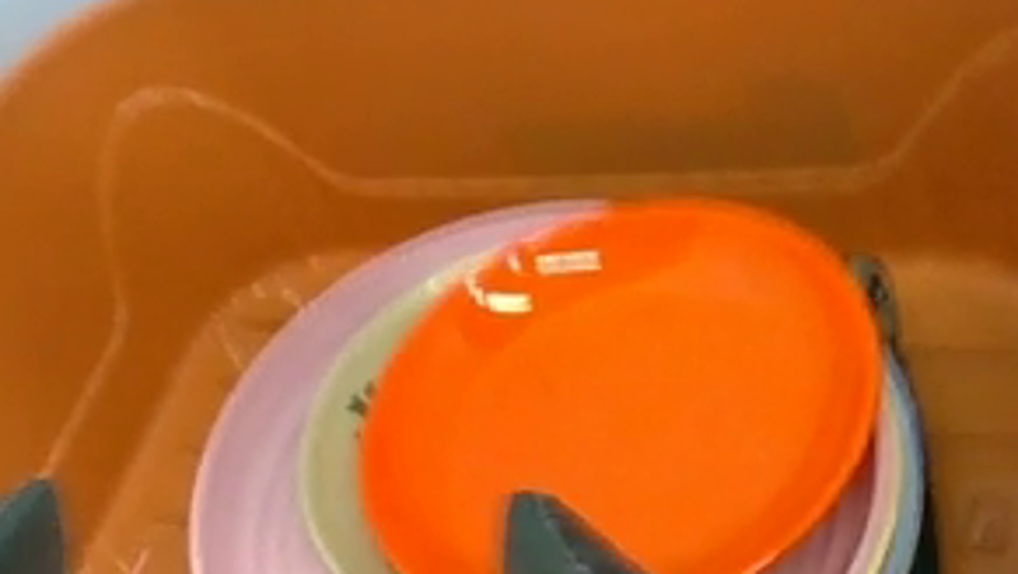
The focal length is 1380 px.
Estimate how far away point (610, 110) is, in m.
0.498
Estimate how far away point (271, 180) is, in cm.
58.5
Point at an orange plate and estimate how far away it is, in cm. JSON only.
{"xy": [659, 362], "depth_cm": 42.6}
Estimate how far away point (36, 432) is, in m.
0.535
